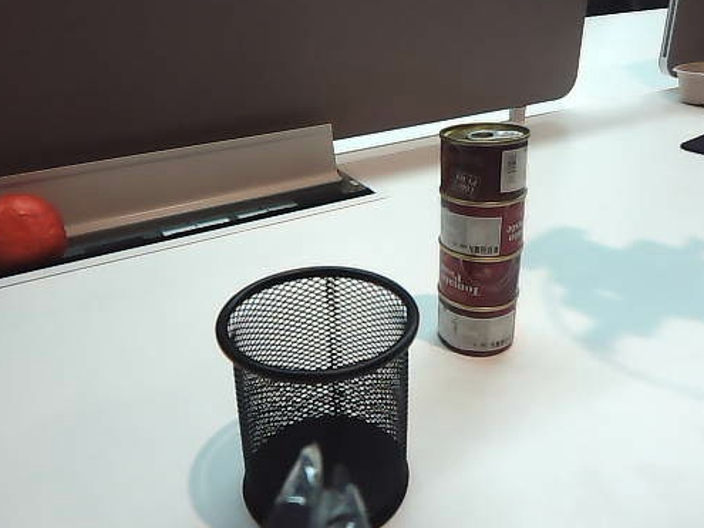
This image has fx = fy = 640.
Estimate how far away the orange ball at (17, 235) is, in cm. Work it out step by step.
Real size ≈ 6.2 cm
Endpoints: (9, 194), (24, 265)
Size in the image = sqrt((24 - 9)^2 + (265 - 194)^2) = 73 px
Depth = focal length * real size / size in the image = 640 * 6.2 / 73 = 54.4 cm
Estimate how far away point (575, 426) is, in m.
0.36
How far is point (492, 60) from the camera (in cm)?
85.1
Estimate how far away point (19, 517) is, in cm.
30.9
